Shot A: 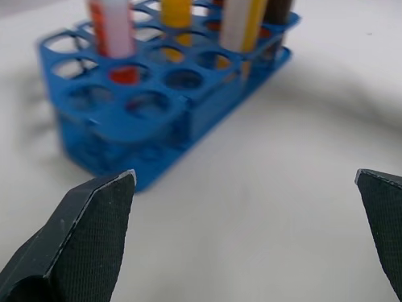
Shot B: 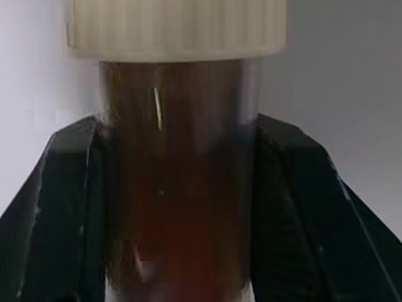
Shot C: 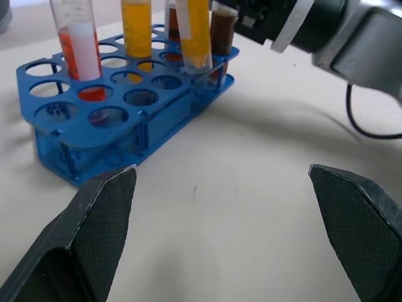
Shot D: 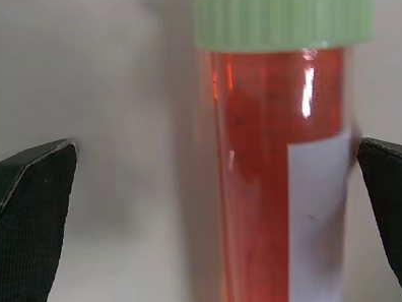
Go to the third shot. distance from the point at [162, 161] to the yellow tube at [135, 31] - 13.7 cm
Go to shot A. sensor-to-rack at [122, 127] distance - 18.2 cm
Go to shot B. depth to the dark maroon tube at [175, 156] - 7.8 cm
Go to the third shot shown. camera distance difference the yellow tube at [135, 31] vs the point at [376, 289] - 18.5 cm
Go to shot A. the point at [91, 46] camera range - 23.9 cm
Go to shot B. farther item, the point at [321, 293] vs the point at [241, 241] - The point at [241, 241]
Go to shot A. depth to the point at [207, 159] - 23.1 cm
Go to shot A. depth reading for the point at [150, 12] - 28.8 cm
